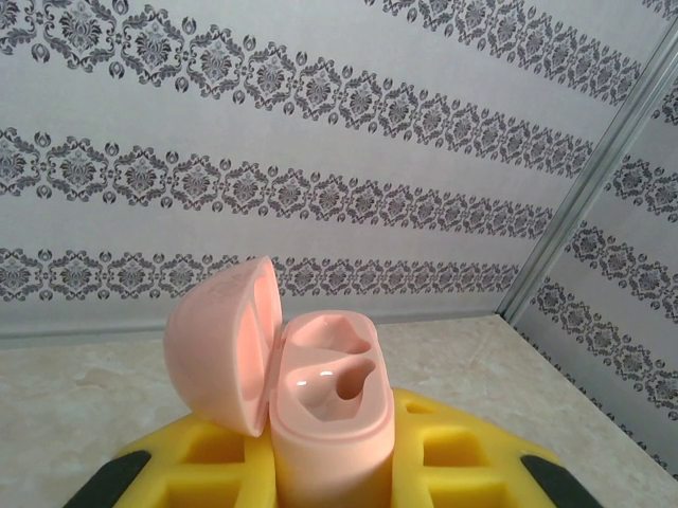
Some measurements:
The surface at (666, 291) appears at a camera distance of 26.7in.
From where the picture was taken, the surface at (214, 133) is about 18.3in away.
From the surface at (154, 111) to the surface at (301, 65) it is 6.6in.
In the real scene, the surface at (666, 291) and the surface at (233, 173) are separated by 28.0in, point to point.
The camera sees the surface at (233, 173) at a depth of 19.7in.
Between the surface at (154, 111) and the surface at (171, 230), the one closer to the camera is the surface at (154, 111).
In the depth comparison of the surface at (183, 314) and the surface at (301, 65), the closer one is the surface at (183, 314).
